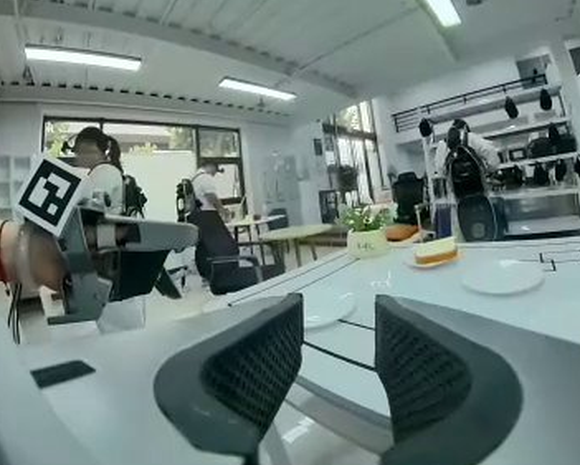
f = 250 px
direct distance point (190, 20)–the back plate at (501, 280) (m) = 3.03
direct distance point (433, 88)–point (187, 285) (m) = 7.97
direct distance point (270, 108)–point (281, 65) (m) = 1.75
direct distance point (204, 14)–point (129, 86) (m) = 2.00
distance from camera to the back plate at (501, 280) (m) = 0.35
farther object (point (281, 65) | point (190, 20)) = point (281, 65)
farther item, point (270, 108) vs point (433, 88) = point (433, 88)
z offset point (187, 285) from point (204, 14) (m) = 1.70
